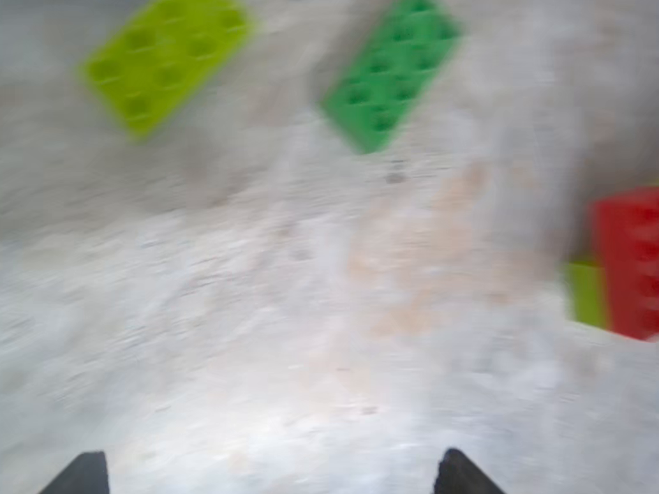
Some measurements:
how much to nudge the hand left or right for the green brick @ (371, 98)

Right 1.7 inches

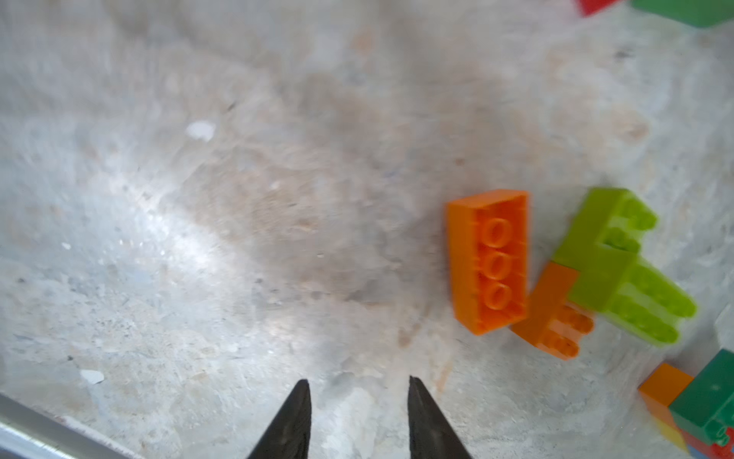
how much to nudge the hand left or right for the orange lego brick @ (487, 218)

Right 2.4 inches

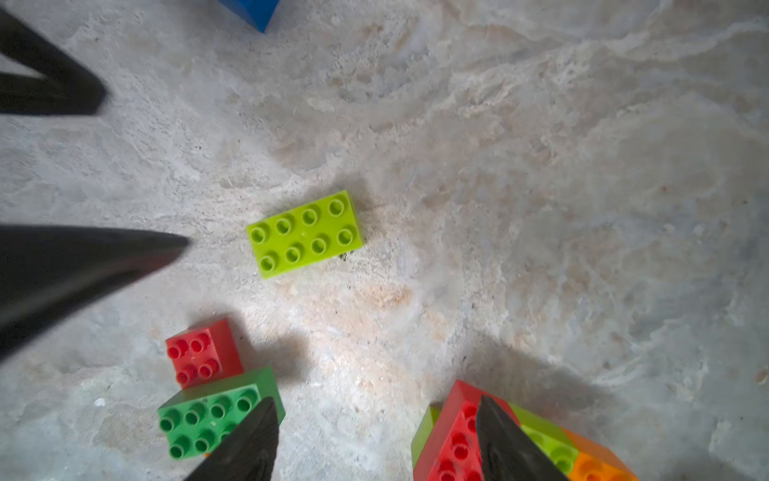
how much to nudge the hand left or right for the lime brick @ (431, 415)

Right 1.4 inches

